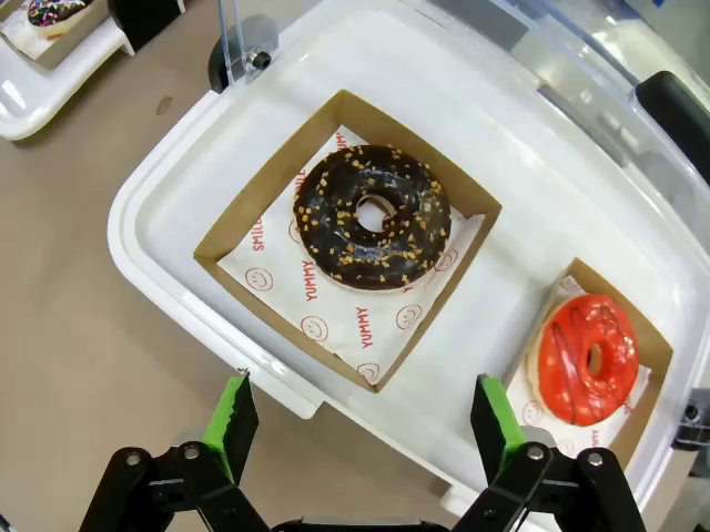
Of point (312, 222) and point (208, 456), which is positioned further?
point (312, 222)

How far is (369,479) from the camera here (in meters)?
0.237

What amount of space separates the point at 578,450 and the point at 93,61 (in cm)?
46.9

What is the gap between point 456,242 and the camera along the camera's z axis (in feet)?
0.818

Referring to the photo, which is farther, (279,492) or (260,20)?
(279,492)

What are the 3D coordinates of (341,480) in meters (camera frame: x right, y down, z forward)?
(-0.009, 0.133, 0.234)

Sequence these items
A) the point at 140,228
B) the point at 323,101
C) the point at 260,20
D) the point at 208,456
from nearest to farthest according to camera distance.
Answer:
the point at 208,456 < the point at 260,20 < the point at 140,228 < the point at 323,101

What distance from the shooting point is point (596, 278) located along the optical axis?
0.802ft

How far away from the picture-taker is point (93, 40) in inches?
9.88

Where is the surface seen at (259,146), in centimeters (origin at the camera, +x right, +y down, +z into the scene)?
(-6.3, -8.3, 24.8)

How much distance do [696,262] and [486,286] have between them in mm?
249

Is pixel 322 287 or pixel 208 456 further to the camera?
pixel 322 287

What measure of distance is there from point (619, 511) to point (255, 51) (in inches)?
10.64

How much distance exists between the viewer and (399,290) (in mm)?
246

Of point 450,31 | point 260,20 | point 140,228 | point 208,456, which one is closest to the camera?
point 208,456

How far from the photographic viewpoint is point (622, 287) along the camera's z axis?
279mm

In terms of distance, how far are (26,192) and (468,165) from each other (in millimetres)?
341

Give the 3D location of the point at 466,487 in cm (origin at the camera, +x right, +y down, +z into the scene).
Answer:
(6.9, 13.2, 21.8)

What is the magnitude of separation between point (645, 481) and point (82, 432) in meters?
0.430

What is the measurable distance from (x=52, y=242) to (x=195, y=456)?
0.237m

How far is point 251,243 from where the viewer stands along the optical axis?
0.241m

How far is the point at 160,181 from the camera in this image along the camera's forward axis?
0.730 feet

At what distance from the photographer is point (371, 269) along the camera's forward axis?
8.48 inches
